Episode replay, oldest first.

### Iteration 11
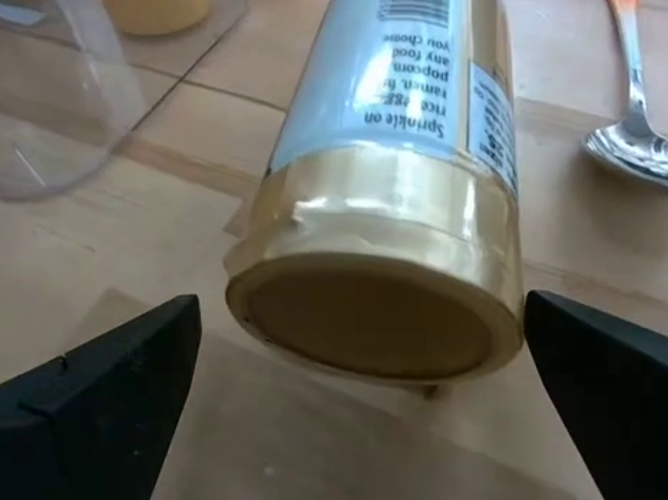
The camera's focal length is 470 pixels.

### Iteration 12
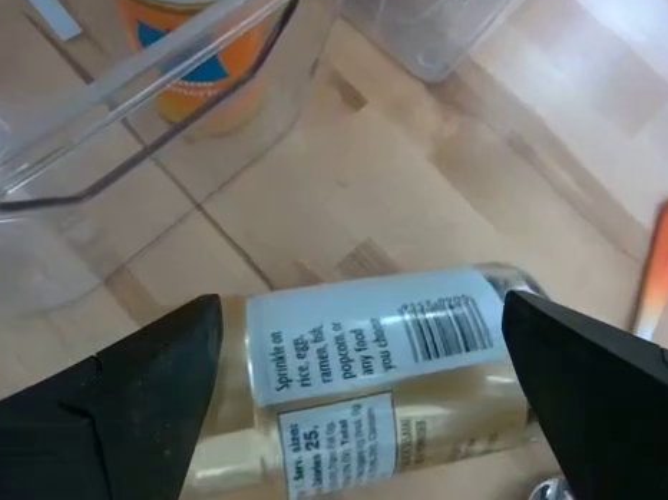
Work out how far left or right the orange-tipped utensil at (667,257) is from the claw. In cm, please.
Right: 14.1 cm
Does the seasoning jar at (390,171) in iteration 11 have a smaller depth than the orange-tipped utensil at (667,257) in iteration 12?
Yes
